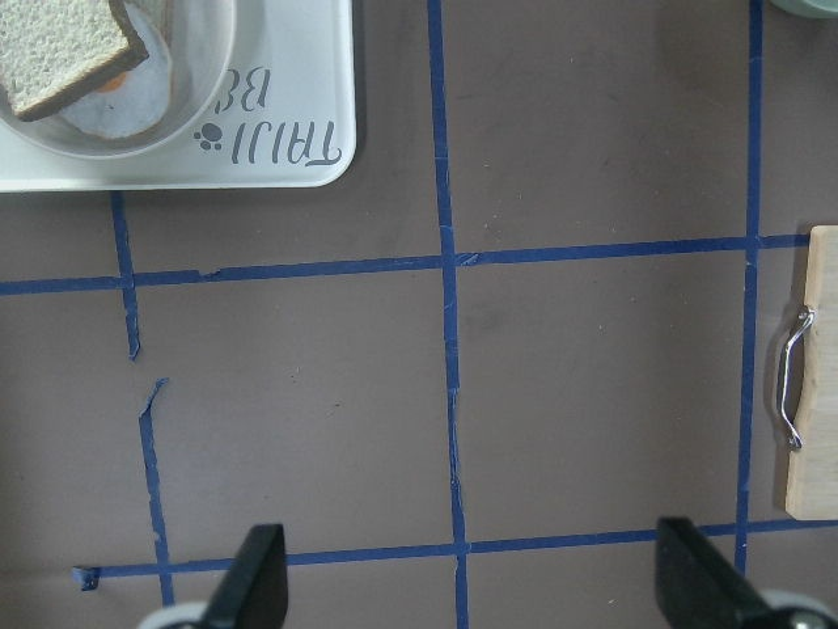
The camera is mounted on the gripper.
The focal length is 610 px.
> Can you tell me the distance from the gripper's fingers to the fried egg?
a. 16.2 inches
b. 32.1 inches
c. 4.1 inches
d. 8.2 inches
a.
